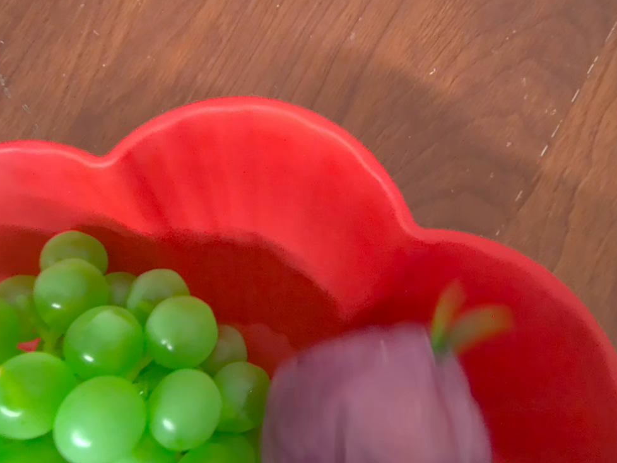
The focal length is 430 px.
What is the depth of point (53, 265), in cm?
12.3
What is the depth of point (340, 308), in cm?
14.5
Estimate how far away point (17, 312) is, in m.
0.120
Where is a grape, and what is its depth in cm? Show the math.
Location: (103, 381)
Edges: (67, 396), (132, 447)
Size in the image = √((132 − 67)² + (447 − 396)²) = 83 px
Actual size ≈ 1.9 cm
Depth = focal length × actual size / size in the image = 430 × 1.9 / 83 = 9.8 cm
